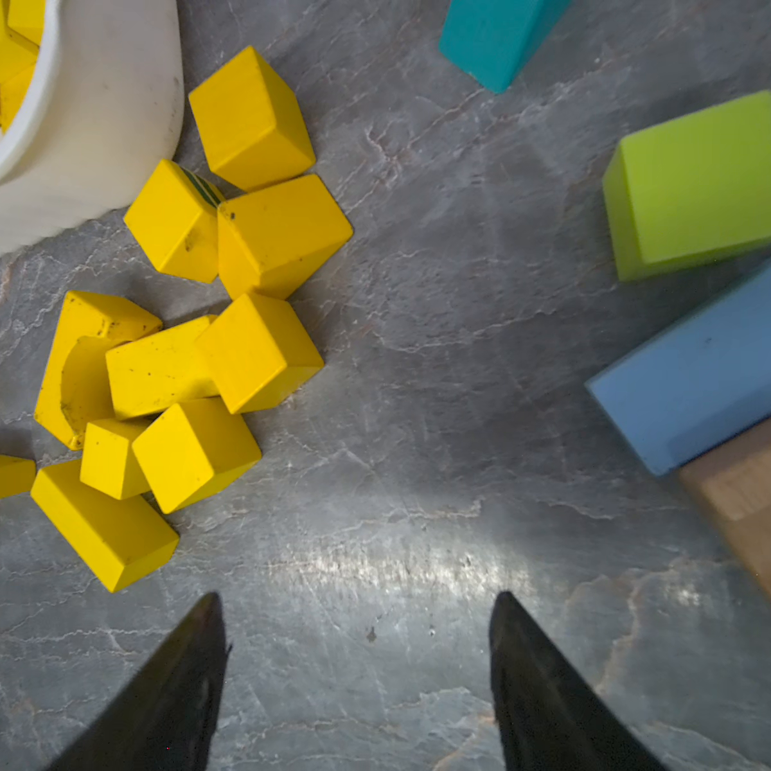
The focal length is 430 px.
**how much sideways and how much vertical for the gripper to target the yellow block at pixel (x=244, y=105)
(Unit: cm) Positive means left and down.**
(3.8, -9.9)

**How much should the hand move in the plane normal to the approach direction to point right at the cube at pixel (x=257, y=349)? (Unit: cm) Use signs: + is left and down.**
(3.3, -2.9)

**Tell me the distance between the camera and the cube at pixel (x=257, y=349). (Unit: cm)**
14.8

